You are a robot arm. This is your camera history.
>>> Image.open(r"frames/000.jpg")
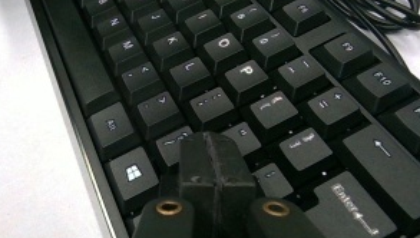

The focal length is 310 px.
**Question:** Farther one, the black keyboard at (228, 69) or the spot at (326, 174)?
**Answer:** black keyboard at (228, 69)

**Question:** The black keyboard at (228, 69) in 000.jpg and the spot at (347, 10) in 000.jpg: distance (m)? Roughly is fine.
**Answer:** 0.08

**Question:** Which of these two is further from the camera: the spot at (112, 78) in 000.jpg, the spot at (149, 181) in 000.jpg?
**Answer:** spot at (112, 78) in 000.jpg

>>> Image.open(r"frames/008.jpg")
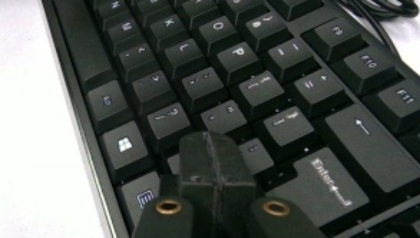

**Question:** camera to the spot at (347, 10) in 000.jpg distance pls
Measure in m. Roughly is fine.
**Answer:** 0.17

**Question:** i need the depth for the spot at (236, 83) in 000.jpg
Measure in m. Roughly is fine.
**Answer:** 0.13

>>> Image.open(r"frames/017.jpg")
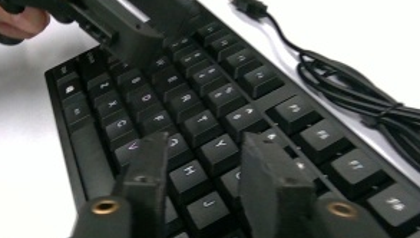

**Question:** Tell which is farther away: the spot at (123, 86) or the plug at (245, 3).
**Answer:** plug at (245, 3)

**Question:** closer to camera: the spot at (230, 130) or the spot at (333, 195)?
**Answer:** spot at (333, 195)

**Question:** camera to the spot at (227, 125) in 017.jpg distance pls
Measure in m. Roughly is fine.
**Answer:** 0.16

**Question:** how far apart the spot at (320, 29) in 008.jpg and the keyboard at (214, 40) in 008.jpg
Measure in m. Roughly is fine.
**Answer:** 0.04

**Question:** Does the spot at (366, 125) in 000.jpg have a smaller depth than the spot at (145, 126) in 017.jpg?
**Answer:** Yes.

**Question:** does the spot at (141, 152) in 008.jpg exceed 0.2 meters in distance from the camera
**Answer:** No.

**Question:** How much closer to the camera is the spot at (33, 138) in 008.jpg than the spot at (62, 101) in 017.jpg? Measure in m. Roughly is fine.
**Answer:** 0.05

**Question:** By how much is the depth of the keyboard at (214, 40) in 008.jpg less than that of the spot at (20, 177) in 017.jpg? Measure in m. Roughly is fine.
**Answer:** 0.03

